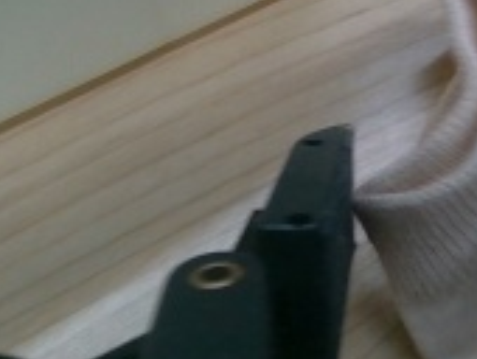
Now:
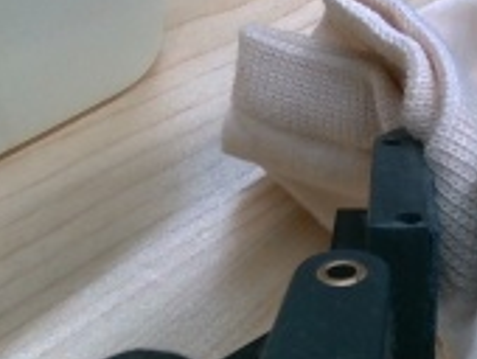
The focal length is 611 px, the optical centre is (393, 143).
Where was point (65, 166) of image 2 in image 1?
[223, 68]
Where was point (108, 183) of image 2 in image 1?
[266, 90]
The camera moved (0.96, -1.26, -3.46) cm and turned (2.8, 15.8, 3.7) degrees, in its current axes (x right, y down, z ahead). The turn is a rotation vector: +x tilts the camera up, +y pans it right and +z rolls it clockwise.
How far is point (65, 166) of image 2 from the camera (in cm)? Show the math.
Same point in image 1: (223, 68)
Lens distortion: small
Corrected for the turn = (223, 68) rotated by (-2.8, -15.8, -3.7) degrees = (18, 109)
Parallax in y = 109 - 166 = -57 px
Pixels from centre = 109 - 143 = -34 px
Depth = (focal length × move down - pixels from centre × move ahead) / parallax = (611 × (-1.26) - (-34) × (-3.46)) / (-57) = (-769.86 - 117.64) / (-57) = -887.5 / (-57) = 15.6 cm
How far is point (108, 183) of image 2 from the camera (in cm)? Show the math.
Same point in image 1: (266, 90)
Lens distortion: small
Corrected for the turn = (266, 90) rotated by (-2.8, -15.8, -3.7) degrees = (72, 131)
Parallax in y = 131 - 183 = -52 px
Pixels from centre = 131 - 143 = -12 px
Depth = (focal length × move down - pixels from centre × move ahead) / parallax = (611 × (-1.26) - (-12) × (-3.46)) / (-52) = (-769.86 - 41.52) / (-52) = -811.38 / (-52) = 15.6 cm
